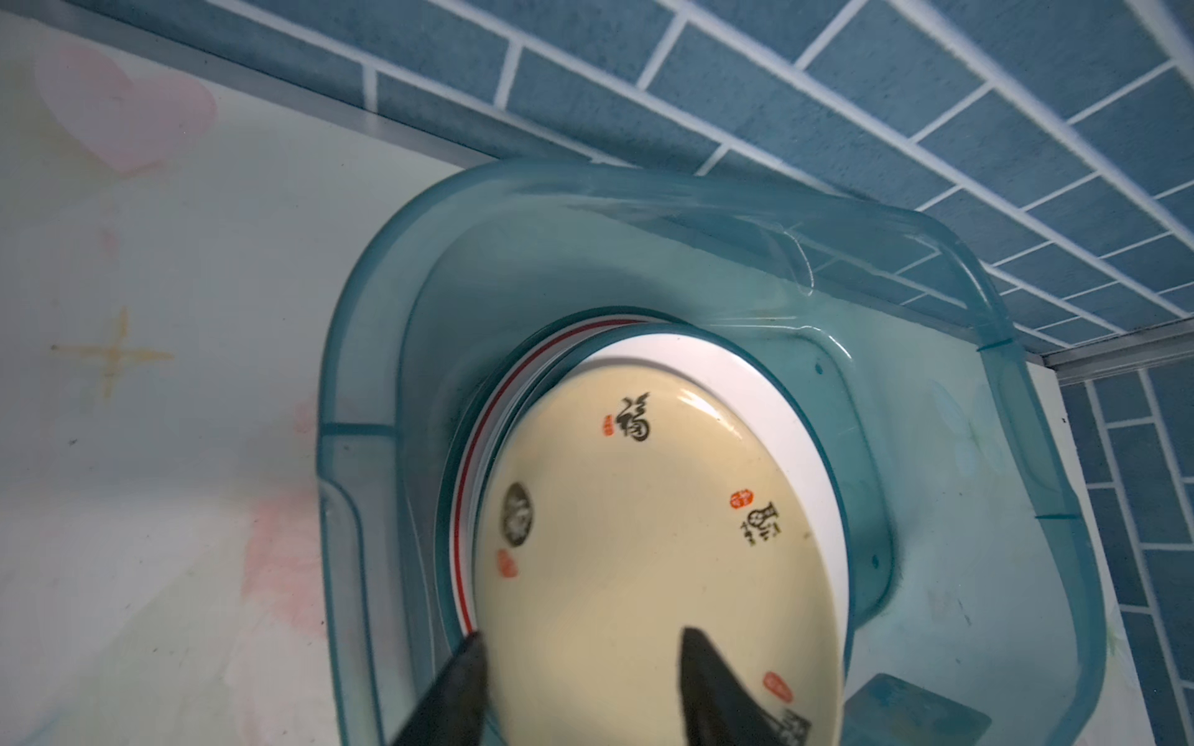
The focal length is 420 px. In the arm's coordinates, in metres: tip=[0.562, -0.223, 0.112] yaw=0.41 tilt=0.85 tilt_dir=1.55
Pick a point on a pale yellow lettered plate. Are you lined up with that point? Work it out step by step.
Pale yellow lettered plate: at (647, 548)
Going straight down, the gripper lands at: (484, 587)
Gap right in the image ≈ 0.052 m
Gap up in the image ≈ 0.015 m
Image right, in the arm's axes = (cos(yaw), sin(yaw)) = (cos(0.41), sin(0.41)) = (0.917, 0.399)
Image up, in the arm's axes = (-sin(yaw), cos(yaw)) = (-0.399, 0.917)
Move = gap right × image right + gap up × image up = 0.052 × (0.917, 0.399) + 0.015 × (-0.399, 0.917) = (0.042, 0.035) m
Target = tip + move = (0.562, -0.223) + (0.042, 0.035) = (0.604, -0.188) m
Distance to move = √(0.042² + 0.035²) = 0.055 m
Lined up (within 0.02 m)? 0.055 ≥ 0.02, so no
